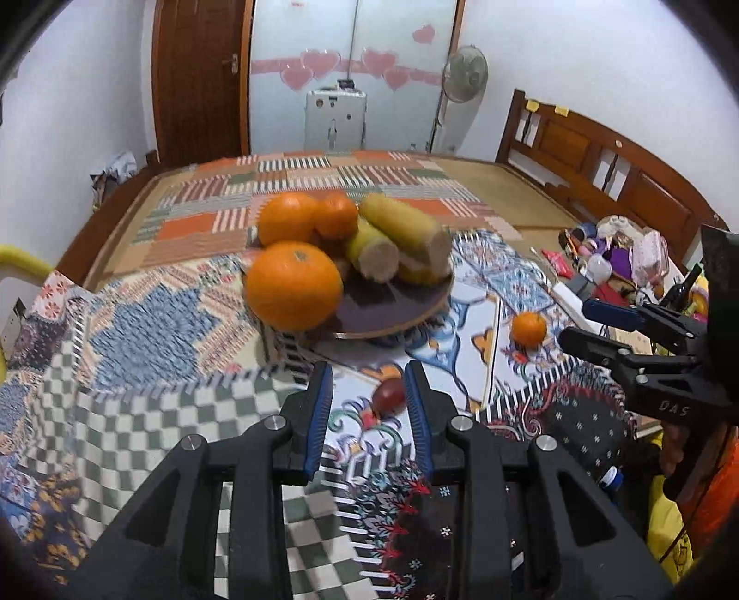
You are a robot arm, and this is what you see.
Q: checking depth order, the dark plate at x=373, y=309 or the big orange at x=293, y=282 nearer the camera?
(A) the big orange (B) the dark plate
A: (A) the big orange
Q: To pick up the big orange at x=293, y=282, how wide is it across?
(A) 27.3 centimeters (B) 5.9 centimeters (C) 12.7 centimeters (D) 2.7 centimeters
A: (B) 5.9 centimeters
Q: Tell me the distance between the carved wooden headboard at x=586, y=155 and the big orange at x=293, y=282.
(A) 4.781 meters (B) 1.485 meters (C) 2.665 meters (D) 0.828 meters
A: (B) 1.485 meters
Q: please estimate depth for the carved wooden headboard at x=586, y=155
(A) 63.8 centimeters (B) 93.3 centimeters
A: (B) 93.3 centimeters
